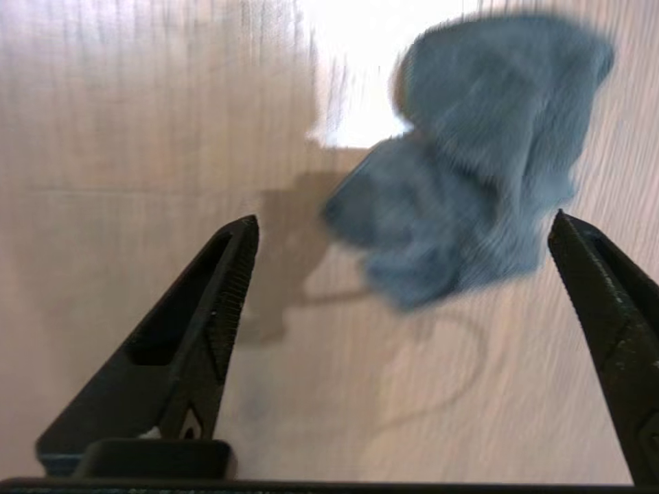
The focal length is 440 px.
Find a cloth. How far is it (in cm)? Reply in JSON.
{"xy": [480, 136], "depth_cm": 22.4}
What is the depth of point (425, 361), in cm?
31.3
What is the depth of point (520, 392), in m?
0.329
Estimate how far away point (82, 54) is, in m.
0.241
